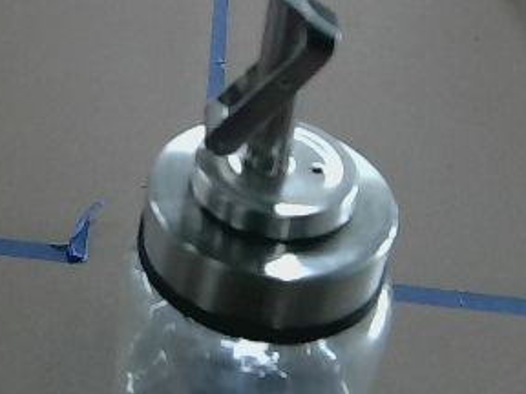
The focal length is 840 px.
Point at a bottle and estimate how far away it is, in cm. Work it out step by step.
Pixel: (254, 305)
Endpoints: (129, 264), (388, 283)
Size in pixels = √((388 - 129)² + (283 - 264)²) = 260 px
Real size ≈ 5.3 cm
Depth = focal length × real size / size in pixels = 840 × 5.3 / 260 = 17.1 cm
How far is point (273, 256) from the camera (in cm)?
15.5
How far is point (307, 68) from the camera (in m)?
0.147
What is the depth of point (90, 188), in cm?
41.7
